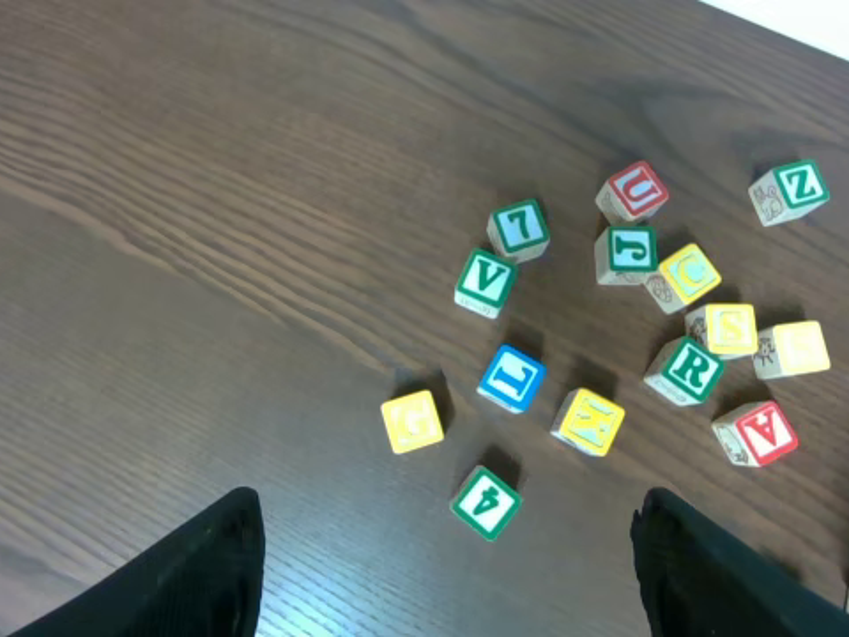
Knock the yellow cube at (x=411, y=416) into the red-faced cube at (x=756, y=434): which way does the red-faced cube at (x=756, y=434) go on camera, left or right?
right
Would taping a card over the left half of the image leave the red-faced cube at (x=756, y=434) mostly uncovered?
yes
